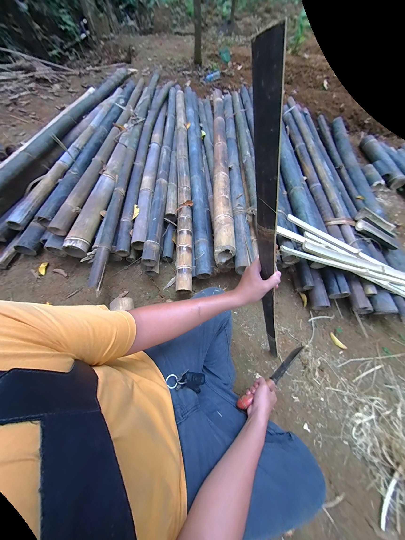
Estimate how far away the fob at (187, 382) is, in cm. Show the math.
Edges: (165, 378), (203, 384)
Physical span across the view ~ 10.8 cm
Span in pixels = sqrt((203 - 165)**2 + (384 - 378)**2) = 38 px
Focal length ~ 170 px
Depth = focal length * physical span / span in pixels = 170 * 10.8 / 38 = 48.3 cm
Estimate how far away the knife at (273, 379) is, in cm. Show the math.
Edges: (238, 408), (304, 348)
Physical span across the view ~ 30.8 cm
Span in pixels = sqrt((304 - 238)**2 + (408 - 348)**2) = 89 px
Depth = focal length * physical span / span in pixels = 170 * 30.8 / 89 = 58.8 cm
